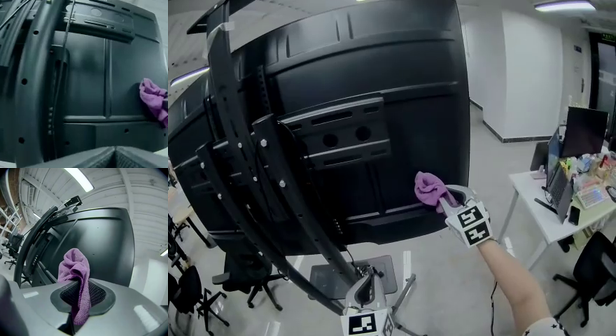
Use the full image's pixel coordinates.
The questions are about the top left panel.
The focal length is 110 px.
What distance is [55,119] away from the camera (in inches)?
10.47

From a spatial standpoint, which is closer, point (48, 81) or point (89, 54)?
point (48, 81)

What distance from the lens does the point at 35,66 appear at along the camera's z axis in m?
0.181

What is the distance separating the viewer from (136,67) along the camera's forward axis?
1.136 feet

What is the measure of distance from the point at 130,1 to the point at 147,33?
5.457 ft

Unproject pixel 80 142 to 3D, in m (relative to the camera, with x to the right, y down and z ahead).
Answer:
(-0.015, 0.146, 0.254)

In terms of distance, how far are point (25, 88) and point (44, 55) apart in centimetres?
6.6

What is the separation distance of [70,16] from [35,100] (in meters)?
0.204

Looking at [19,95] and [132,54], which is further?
[132,54]

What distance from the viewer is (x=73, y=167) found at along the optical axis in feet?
0.211

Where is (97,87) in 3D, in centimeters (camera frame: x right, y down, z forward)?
(3.8, 0.9, 31.4)

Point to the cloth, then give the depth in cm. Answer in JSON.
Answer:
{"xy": [154, 100], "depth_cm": 27.7}

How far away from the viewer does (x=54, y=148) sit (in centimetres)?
24.1

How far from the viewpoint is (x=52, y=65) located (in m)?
0.291

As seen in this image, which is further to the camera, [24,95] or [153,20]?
[153,20]

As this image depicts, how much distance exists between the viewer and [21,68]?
17.9cm

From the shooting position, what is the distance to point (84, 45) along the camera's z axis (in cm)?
34.7

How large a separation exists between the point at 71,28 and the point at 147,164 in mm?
301
